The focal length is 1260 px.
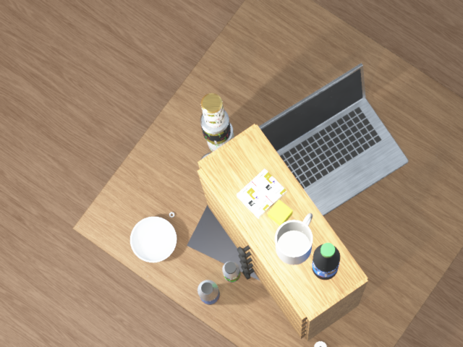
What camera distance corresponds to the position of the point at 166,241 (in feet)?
11.024

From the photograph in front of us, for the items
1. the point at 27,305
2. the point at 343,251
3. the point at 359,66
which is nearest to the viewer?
the point at 343,251

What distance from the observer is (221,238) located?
3358mm

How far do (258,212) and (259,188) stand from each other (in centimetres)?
5.7

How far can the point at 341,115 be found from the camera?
3.412 metres

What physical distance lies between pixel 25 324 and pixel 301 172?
1.200 meters

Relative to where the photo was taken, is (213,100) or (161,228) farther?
(161,228)

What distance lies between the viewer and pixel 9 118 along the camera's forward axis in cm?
423.3

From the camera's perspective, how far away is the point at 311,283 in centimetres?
288.7

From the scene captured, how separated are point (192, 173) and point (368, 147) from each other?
0.482 meters

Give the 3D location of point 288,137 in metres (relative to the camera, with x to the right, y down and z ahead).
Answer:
(0.152, -0.096, 3.356)

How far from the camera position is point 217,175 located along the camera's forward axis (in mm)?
2958

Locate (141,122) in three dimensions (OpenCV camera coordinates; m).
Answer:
(-0.301, -0.171, 4.208)

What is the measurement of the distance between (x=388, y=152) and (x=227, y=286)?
0.563 metres

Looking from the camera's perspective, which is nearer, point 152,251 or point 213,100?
point 213,100

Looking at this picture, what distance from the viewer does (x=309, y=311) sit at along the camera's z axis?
113.07 inches

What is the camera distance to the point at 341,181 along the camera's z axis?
336.8 cm
